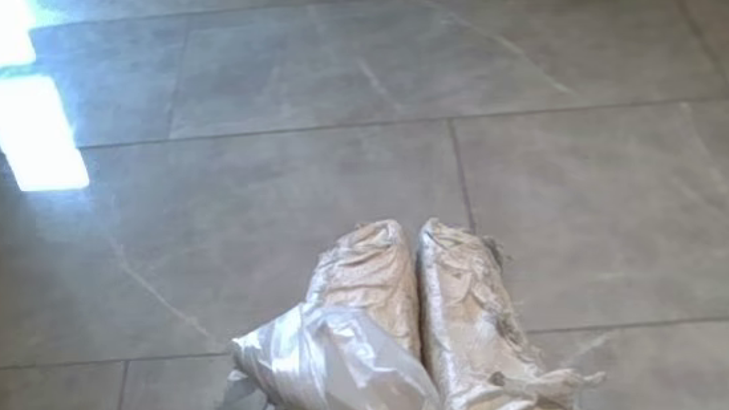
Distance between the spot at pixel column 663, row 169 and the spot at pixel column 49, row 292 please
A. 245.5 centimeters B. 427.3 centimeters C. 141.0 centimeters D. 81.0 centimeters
D.
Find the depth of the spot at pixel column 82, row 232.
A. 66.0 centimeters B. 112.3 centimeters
B.
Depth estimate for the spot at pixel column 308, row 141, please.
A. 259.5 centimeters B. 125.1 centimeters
B.
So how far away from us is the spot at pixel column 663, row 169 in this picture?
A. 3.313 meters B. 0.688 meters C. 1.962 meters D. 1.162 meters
D.
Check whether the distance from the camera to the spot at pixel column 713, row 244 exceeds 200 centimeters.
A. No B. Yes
A.
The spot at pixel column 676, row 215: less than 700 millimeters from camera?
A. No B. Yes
A.
